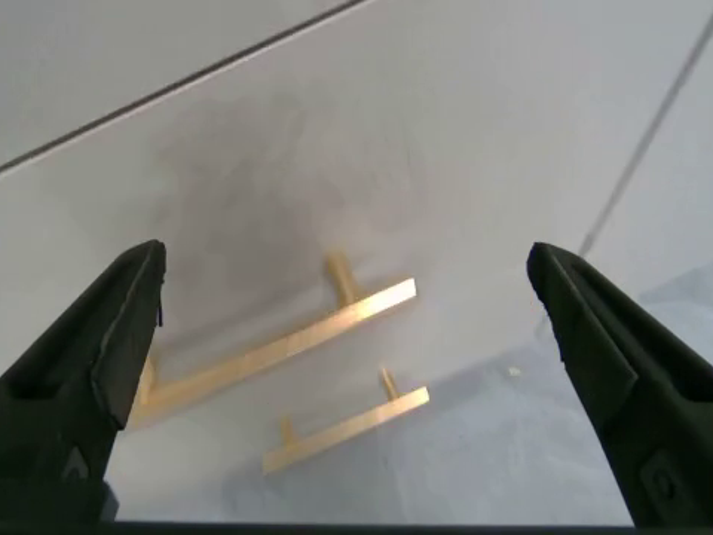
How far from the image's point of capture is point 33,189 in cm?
14.5

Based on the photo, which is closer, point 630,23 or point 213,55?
point 213,55

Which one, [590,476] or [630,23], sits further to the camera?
[590,476]

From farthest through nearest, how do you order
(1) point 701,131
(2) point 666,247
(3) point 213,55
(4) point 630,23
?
(2) point 666,247, (1) point 701,131, (4) point 630,23, (3) point 213,55

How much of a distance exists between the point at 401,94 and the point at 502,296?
0.278m

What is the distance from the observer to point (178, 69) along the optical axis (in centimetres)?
13.5

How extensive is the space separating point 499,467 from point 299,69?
584mm

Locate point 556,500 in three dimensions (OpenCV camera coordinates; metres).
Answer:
(0.232, 0.272, 0.589)

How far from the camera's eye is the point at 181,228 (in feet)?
0.616

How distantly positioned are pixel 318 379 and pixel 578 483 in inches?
14.99

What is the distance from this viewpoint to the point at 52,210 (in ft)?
0.506

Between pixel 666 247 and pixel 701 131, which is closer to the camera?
pixel 701 131

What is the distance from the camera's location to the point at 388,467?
0.629m

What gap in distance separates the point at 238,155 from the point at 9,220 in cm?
7.9

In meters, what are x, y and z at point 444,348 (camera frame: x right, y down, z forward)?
(0.084, 0.079, 0.485)

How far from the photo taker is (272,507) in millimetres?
630

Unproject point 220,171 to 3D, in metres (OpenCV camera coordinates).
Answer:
(-0.050, -0.035, 0.173)

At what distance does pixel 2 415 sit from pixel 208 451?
0.423 meters

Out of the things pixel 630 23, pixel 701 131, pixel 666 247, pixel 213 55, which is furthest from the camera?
pixel 666 247

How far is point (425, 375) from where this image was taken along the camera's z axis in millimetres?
533

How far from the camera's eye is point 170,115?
14.6 centimetres

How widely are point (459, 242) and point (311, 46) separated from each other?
0.181 meters

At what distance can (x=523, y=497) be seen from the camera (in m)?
0.595
